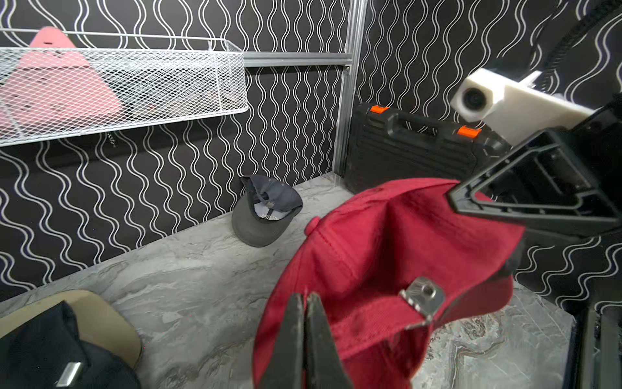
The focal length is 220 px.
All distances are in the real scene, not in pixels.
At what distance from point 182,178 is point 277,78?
0.361 m

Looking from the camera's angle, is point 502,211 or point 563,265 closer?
point 502,211

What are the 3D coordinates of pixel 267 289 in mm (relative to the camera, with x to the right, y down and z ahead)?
(-83, 208, 459)

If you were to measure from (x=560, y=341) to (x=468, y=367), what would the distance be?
0.670 feet

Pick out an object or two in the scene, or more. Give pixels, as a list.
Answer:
- small metal buckle (423, 297)

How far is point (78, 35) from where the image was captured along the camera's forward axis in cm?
36.5

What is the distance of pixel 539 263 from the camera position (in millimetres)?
504

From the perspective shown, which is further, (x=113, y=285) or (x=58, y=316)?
(x=113, y=285)

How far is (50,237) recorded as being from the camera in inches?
17.55

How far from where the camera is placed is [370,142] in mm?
643

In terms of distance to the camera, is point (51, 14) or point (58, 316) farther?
point (51, 14)

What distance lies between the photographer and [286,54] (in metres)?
0.583

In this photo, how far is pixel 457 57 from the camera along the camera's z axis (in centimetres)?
51.4

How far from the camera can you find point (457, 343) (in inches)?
15.39

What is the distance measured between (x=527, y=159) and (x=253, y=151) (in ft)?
1.990

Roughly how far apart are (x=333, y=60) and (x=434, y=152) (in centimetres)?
40.2

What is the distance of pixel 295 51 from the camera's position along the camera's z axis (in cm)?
62.5

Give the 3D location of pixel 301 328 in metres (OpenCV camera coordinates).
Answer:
(-0.002, 0.046, 0.074)
